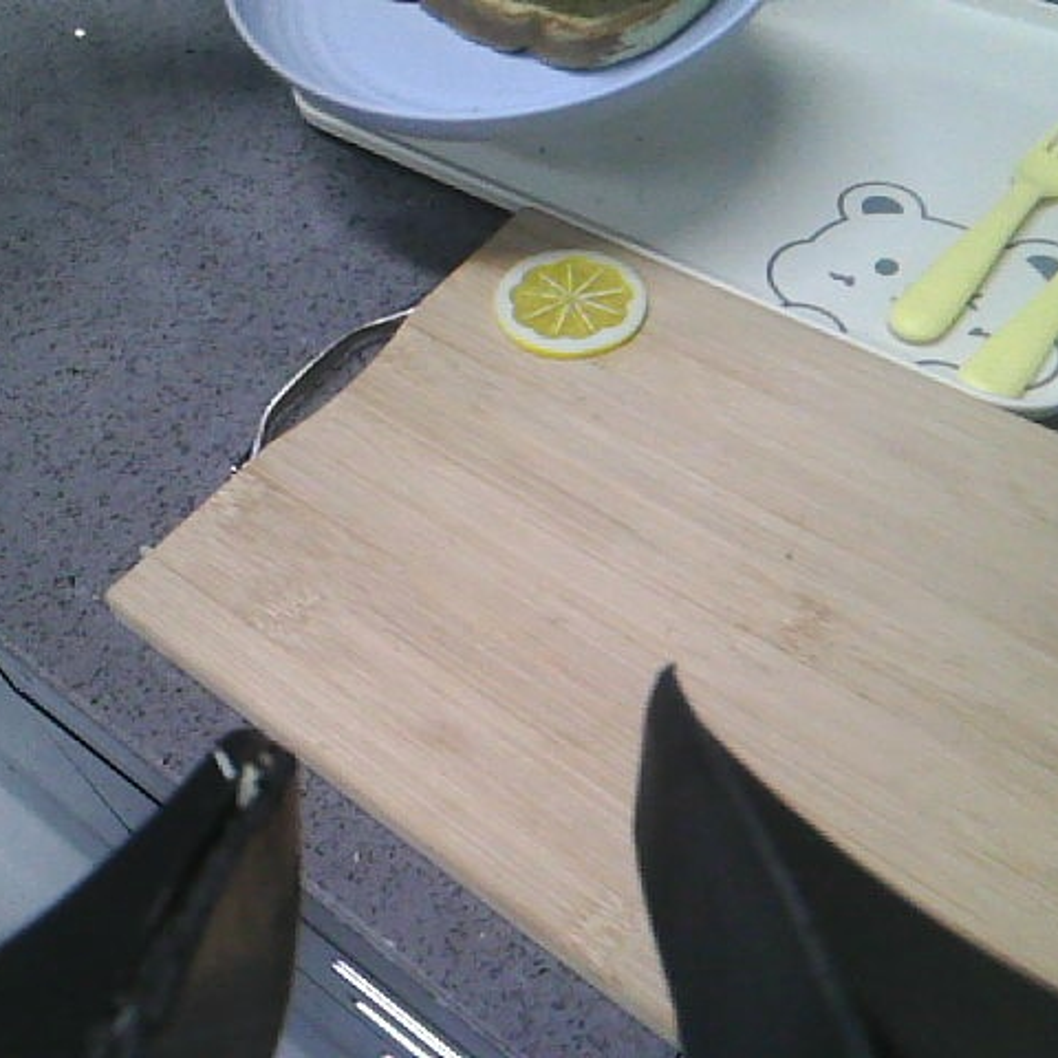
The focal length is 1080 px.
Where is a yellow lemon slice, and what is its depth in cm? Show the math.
Pixel: (565, 303)
Endpoints: (494, 304), (646, 304)
Size in pixels = 646 - 494 = 152 px
Actual size ≈ 5.8 cm
Distance from the camera = focal length * actual size / size in pixels = 1080 * 5.8 / 152 = 41.2 cm
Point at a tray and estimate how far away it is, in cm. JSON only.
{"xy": [805, 166], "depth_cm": 48.4}
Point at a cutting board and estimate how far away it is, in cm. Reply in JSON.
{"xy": [889, 578], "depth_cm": 34.0}
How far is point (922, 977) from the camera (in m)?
0.067
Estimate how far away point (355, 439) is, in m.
0.387
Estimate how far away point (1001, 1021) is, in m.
0.062
